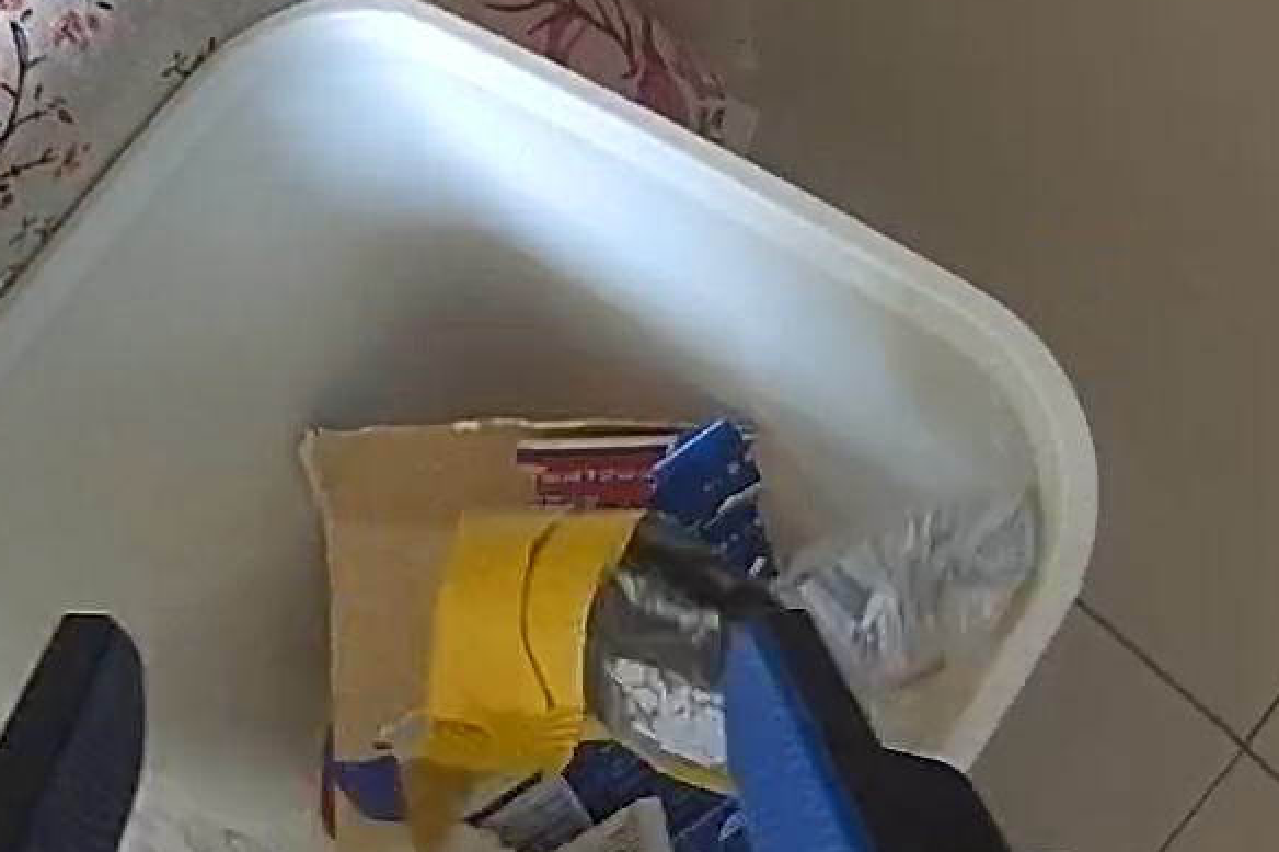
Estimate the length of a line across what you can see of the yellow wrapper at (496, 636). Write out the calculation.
True size ≈ 4.5 cm
Edges: (429, 623), (586, 654)
Apparent size = √((586 − 429)² + (654 − 623)²) = 160 px
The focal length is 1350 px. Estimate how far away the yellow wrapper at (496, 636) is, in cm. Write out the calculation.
Distance = focal length × true size ÷ apparent size = 1350 × 4.5 ÷ 160 = 38.0 cm
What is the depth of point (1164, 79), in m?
0.520
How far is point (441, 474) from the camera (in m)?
0.403
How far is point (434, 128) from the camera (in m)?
0.322
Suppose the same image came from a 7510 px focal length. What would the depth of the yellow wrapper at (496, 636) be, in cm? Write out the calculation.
Distance = focal length × true size ÷ apparent size = 7510 × 4.5 ÷ 160 = 211.2 cm
